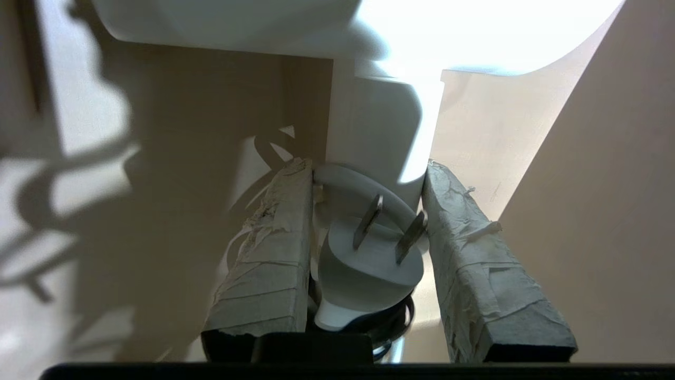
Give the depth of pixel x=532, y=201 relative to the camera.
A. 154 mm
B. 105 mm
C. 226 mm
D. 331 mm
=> C.
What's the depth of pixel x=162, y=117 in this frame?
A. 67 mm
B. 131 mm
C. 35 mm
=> B.
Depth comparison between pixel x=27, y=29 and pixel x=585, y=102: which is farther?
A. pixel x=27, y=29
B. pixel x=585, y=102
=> B.
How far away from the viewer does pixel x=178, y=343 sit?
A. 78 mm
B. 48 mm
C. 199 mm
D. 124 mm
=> C.
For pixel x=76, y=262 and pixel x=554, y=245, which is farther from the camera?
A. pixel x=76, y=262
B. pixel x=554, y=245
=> B.
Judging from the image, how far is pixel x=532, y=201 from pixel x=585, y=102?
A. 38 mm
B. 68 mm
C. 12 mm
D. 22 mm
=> B.
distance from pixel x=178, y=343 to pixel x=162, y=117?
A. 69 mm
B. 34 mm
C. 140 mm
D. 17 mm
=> C.
